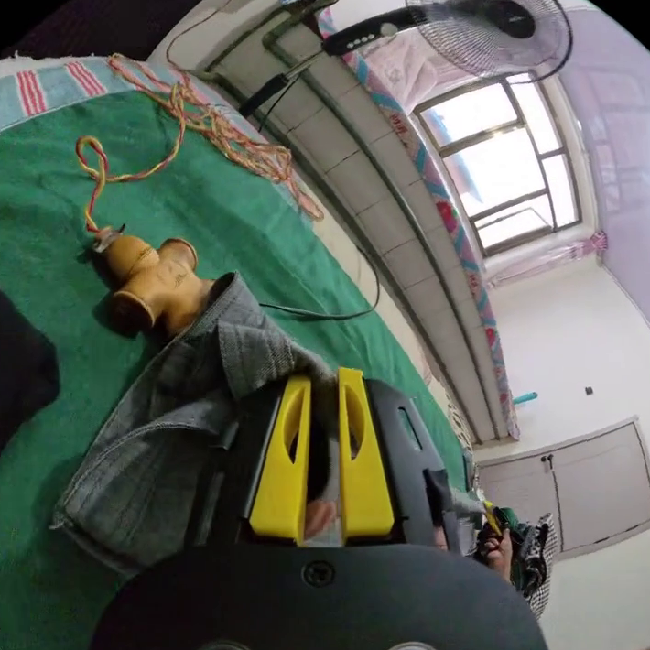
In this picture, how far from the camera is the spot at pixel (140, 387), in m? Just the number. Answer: 0.136
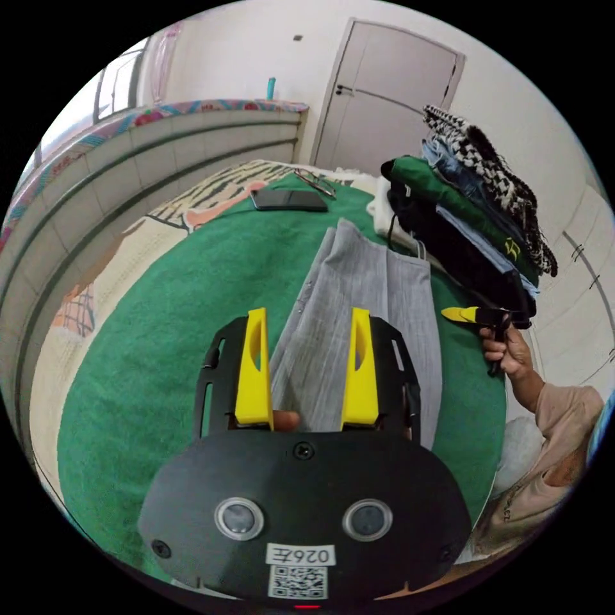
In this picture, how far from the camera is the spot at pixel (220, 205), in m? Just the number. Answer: 0.315
